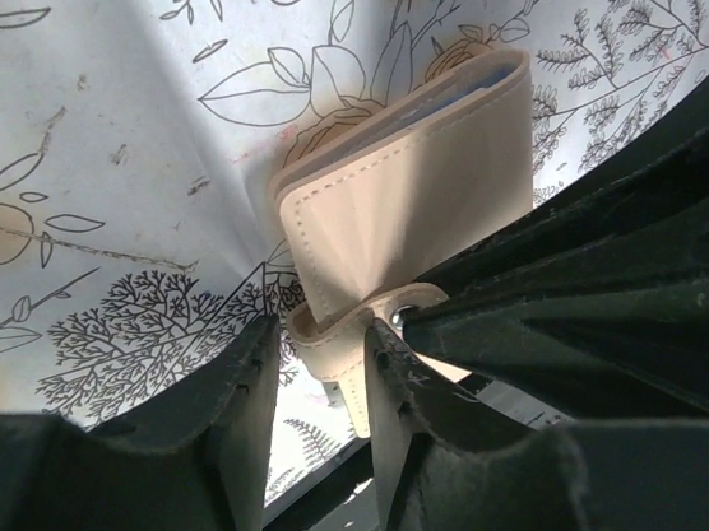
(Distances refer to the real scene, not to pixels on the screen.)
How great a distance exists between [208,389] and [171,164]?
0.156ft

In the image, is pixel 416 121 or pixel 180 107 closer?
pixel 180 107

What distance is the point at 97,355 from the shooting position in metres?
0.123

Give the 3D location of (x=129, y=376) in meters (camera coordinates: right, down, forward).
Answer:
(-0.055, 0.027, 0.131)

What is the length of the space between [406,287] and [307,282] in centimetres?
3.0

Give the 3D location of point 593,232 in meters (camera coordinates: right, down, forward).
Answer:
(0.054, -0.008, 0.127)

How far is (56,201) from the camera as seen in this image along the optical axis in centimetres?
10.0

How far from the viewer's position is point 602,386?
0.414ft

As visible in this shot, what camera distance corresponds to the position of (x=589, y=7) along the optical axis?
0.164 m

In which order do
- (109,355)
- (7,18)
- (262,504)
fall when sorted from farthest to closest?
(109,355) → (262,504) → (7,18)

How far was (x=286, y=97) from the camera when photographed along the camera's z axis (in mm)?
119

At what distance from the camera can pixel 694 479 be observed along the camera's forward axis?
3.3 centimetres

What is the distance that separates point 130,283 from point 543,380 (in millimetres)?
97

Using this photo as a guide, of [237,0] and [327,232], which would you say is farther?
[327,232]

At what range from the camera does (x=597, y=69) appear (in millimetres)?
182

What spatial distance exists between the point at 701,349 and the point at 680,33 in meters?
0.144

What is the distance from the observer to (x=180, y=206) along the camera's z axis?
0.382 ft

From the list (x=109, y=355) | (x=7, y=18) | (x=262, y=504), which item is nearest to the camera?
(x=7, y=18)

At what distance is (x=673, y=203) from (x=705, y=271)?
0.102 feet

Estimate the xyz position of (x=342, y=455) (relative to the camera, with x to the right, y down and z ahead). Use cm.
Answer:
(-0.5, 7.4, 21.4)

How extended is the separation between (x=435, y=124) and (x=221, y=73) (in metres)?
0.052

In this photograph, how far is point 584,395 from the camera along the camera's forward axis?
130mm
